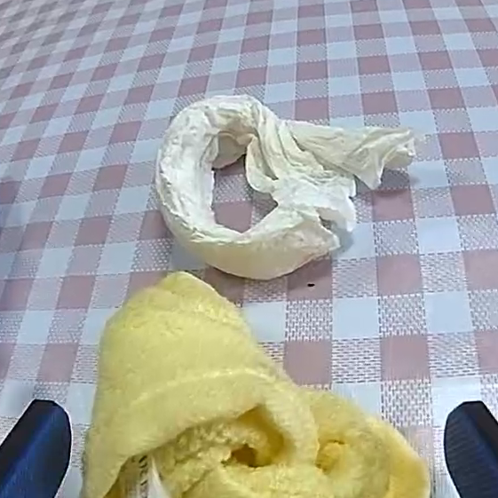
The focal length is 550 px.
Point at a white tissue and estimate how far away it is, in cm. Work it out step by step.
Pixel: (305, 166)
Edge pixels: (156, 168), (354, 209)
Span in pixels = √((354 − 156)² + (209 − 168)²) = 202 px
Actual span ≈ 6.5 cm
Depth = focal length × actual span / span in pixels = 550 × 6.5 / 202 = 17.7 cm
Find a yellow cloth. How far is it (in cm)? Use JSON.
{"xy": [286, 486], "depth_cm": 9.4}
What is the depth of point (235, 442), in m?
0.096
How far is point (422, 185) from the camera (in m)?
0.189
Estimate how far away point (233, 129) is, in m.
0.197
